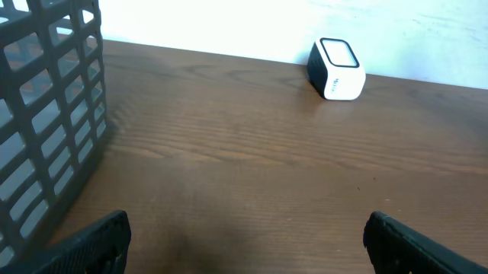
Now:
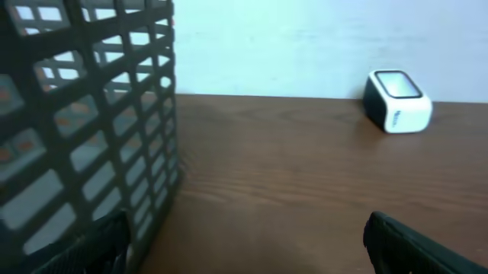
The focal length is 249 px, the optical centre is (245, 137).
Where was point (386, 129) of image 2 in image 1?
[325, 96]
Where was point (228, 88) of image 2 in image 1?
[172, 40]
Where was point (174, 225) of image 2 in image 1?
[103, 181]
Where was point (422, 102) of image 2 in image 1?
[358, 72]
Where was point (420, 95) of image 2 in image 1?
[357, 65]
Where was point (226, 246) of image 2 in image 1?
[160, 202]
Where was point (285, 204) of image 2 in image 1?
[224, 161]
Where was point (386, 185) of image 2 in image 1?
[319, 146]
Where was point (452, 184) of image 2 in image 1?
[372, 147]
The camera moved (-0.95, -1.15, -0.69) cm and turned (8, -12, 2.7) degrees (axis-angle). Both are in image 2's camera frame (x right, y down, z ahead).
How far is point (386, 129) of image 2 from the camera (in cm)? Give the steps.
Match in image 1: (325, 96)
Lens distortion: small
Corrected for the turn = (325, 96) rotated by (-8, 12, -2.7) degrees = (384, 124)
Shift in y = 124 - 129 = -5 px, too small to triangulate
Depth ≈ 46.5 cm
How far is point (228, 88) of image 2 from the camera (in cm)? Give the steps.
Match in image 1: (172, 40)
Lens distortion: small
Corrected for the turn = (172, 40) rotated by (-8, 12, -2.7) degrees = (225, 83)
Shift in y = 83 - 88 = -5 px, too small to triangulate
Depth ≈ 61.2 cm
